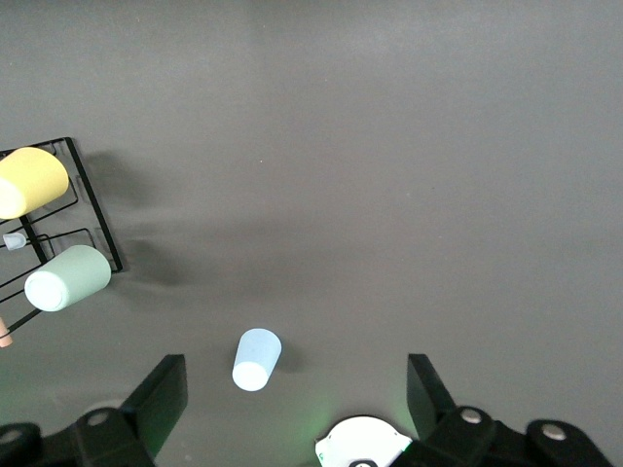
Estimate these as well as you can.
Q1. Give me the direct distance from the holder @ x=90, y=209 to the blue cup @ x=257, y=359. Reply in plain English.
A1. Estimated: 363mm.

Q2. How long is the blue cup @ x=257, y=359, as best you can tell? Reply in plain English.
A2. About 111mm, I think.

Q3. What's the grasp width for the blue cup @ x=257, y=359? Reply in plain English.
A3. Maybe 66mm.

